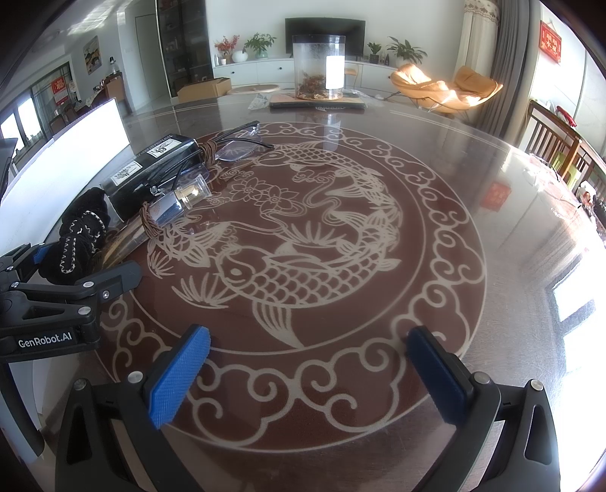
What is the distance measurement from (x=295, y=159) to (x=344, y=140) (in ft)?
0.24

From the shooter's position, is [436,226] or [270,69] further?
[270,69]

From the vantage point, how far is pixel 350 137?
249 mm

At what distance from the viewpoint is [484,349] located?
4.08 inches

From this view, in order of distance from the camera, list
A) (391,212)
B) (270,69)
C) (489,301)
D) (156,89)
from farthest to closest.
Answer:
(156,89) > (270,69) > (391,212) > (489,301)

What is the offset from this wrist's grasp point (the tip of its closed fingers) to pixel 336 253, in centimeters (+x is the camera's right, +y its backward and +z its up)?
(1.8, -1.7, 4.1)

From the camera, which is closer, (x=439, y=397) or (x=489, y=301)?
(x=439, y=397)

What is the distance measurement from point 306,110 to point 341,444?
392 millimetres

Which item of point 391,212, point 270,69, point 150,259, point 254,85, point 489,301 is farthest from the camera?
point 254,85

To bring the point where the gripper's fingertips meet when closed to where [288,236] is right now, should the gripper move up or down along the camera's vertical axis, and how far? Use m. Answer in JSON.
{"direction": "up", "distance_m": 0.052}

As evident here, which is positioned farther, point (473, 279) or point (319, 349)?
point (473, 279)

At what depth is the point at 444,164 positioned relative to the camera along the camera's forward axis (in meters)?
0.22

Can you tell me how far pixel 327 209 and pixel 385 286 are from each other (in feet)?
0.24

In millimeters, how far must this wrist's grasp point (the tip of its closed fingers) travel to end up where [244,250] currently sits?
63

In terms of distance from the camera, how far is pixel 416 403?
0.09 m

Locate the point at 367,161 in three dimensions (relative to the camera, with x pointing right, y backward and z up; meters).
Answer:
(0.062, -0.215, 0.100)

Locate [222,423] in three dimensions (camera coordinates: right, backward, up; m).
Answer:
(-0.041, -0.087, -0.079)

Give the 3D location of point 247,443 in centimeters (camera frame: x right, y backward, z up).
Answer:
(-2.8, -8.1, -8.6)

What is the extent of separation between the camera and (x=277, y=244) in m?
0.15

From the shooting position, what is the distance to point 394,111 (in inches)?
13.07

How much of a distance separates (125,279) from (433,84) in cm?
187.7

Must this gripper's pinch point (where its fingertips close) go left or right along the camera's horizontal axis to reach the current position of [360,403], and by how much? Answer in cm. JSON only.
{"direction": "right", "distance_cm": 2.5}

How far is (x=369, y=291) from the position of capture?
0.13 m

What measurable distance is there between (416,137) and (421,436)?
0.33 metres

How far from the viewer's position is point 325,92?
0.31 m

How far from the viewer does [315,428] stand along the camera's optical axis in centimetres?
8.7

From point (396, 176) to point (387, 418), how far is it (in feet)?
0.65
